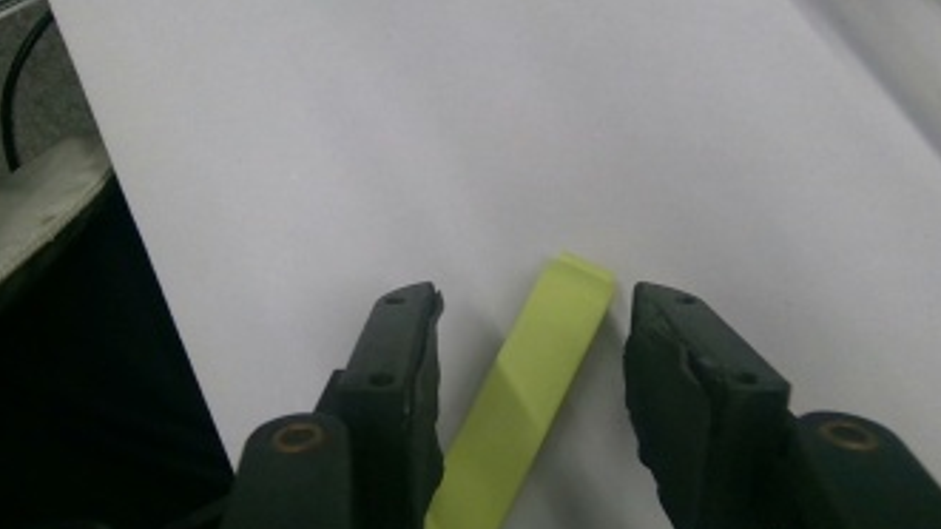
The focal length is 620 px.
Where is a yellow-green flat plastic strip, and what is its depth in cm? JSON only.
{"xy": [518, 410], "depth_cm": 10.0}
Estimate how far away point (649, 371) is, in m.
0.09
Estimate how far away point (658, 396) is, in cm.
8.4
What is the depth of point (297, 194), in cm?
12.5
